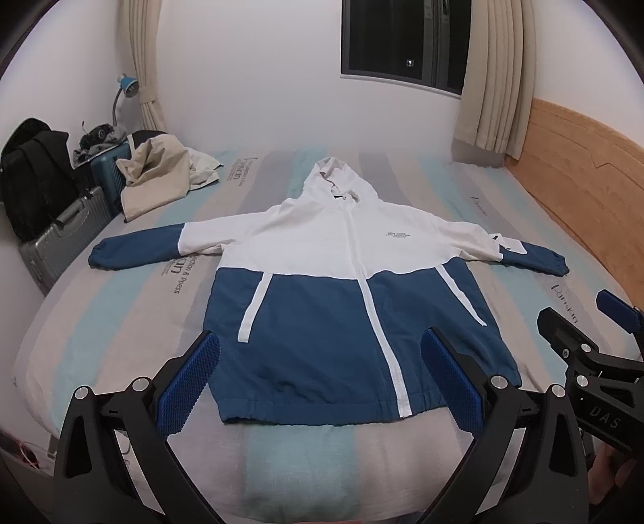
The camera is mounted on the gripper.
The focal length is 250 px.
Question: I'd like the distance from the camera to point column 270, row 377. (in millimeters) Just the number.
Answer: 310

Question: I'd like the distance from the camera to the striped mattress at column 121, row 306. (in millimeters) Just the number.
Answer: 406

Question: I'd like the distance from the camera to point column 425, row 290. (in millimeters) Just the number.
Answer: 441

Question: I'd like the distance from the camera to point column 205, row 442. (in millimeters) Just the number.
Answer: 237

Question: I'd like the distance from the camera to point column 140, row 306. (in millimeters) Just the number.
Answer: 414

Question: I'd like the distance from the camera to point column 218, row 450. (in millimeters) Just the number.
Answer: 231

